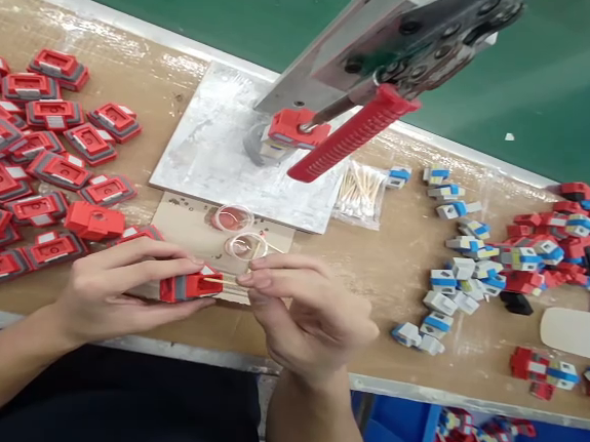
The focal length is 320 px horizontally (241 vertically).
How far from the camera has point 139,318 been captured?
0.211 meters

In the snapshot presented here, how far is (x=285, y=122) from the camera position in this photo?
26.5 cm

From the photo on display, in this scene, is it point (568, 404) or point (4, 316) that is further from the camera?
point (568, 404)

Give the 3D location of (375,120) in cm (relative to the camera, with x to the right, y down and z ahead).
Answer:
(4.0, -7.1, 18.6)

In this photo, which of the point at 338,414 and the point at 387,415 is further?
the point at 387,415

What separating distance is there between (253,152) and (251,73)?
126 millimetres

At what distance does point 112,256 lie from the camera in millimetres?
204

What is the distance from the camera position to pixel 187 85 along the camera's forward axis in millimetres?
317

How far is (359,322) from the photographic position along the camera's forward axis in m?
0.205

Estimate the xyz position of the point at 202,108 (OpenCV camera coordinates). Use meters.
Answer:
(-0.094, -0.155, 0.314)

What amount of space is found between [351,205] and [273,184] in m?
0.104

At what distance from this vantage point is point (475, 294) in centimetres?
46.7

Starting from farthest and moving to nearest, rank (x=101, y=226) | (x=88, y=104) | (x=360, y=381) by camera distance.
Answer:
(x=360, y=381) → (x=88, y=104) → (x=101, y=226)

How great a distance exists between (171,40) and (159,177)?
0.683 feet

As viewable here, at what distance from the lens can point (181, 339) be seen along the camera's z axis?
308mm

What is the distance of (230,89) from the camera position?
1.088 ft

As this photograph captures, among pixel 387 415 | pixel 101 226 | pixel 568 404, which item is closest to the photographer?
pixel 101 226

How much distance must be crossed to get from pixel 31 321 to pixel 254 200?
241 millimetres

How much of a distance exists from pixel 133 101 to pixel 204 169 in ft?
0.403

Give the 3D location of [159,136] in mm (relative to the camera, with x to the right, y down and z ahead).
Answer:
(-138, -117, 306)

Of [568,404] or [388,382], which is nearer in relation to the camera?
[388,382]

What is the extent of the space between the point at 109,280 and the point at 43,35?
0.325 metres

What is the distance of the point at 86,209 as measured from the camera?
9.26 inches
